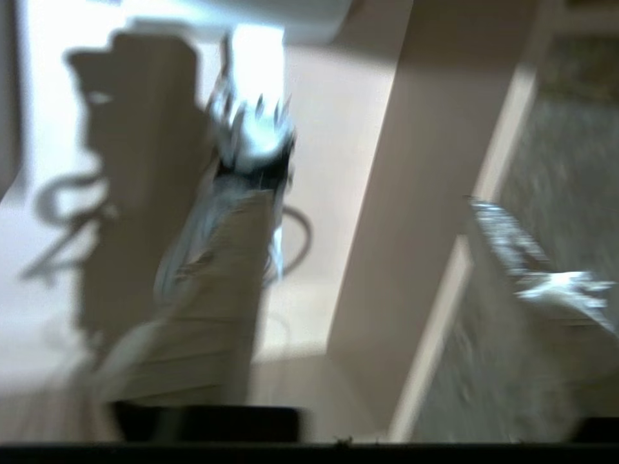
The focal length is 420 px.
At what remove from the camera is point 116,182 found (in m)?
0.31

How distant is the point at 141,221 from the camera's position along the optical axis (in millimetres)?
320

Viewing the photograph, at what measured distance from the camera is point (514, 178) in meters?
0.36

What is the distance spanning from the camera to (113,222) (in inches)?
12.51

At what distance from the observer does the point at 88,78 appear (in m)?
0.29

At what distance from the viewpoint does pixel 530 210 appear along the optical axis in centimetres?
34.2

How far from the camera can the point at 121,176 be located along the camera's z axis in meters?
0.31

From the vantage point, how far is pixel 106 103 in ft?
0.96

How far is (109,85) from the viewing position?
11.48 inches
